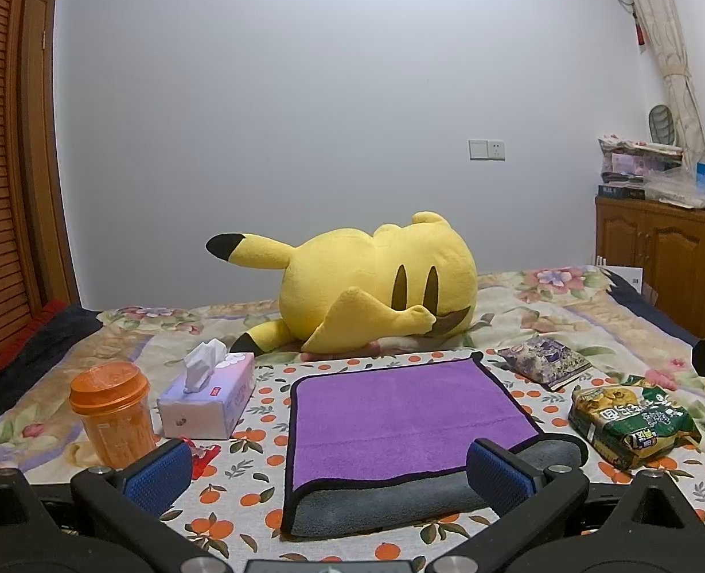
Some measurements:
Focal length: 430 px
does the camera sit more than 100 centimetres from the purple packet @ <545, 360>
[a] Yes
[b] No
b
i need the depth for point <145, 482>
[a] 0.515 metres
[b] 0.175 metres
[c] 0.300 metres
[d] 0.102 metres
d
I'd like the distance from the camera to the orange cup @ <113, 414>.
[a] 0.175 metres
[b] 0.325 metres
b
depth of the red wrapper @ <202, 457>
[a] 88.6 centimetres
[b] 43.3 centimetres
b
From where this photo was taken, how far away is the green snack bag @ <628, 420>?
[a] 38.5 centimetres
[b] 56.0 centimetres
a
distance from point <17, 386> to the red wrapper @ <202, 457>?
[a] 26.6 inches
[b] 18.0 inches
b
